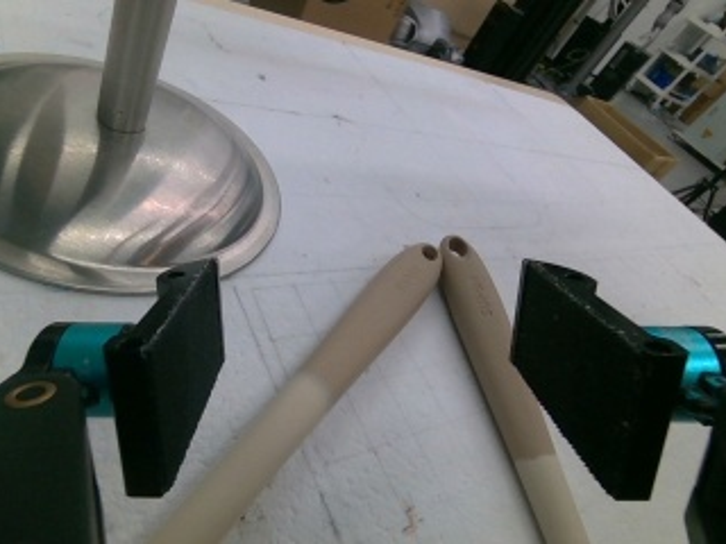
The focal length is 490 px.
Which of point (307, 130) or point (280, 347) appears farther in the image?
point (307, 130)

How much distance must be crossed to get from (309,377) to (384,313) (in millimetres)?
47

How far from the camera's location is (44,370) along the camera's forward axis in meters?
0.07

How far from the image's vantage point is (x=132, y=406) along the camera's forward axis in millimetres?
67

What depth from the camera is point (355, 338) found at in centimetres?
17.5

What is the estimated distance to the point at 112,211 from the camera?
0.17 meters

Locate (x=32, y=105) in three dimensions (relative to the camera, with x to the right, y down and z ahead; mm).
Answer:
(-128, -65, 178)

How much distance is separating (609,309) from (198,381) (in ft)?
0.24

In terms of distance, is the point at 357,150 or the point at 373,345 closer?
the point at 373,345

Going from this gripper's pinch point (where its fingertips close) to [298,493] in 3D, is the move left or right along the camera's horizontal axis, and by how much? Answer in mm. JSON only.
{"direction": "left", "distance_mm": 19}

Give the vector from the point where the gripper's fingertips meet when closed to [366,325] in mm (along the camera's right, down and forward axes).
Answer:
(0, 13, 69)

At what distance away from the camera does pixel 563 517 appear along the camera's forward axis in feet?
0.57

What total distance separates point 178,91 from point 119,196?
0.10 m

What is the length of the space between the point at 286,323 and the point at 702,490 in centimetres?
13.4

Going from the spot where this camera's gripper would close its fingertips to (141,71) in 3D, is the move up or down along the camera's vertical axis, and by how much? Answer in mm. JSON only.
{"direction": "up", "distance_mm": 77}

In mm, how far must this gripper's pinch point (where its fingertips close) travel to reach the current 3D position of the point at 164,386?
53

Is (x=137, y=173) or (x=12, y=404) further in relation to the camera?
(x=137, y=173)

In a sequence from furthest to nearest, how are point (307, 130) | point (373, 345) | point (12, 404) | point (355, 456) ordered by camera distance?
point (307, 130) > point (373, 345) > point (355, 456) > point (12, 404)

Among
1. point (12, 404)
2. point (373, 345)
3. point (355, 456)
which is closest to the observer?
point (12, 404)

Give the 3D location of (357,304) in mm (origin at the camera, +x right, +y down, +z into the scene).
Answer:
(-3, 13, 191)

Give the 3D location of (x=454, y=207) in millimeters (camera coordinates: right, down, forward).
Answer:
(57, -41, 314)

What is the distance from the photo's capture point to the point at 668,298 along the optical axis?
0.38m

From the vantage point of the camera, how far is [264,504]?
133mm

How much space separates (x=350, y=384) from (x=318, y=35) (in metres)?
0.35

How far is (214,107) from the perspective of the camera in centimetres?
25.0

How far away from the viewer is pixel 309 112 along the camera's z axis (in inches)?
12.16

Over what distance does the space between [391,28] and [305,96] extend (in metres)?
1.89
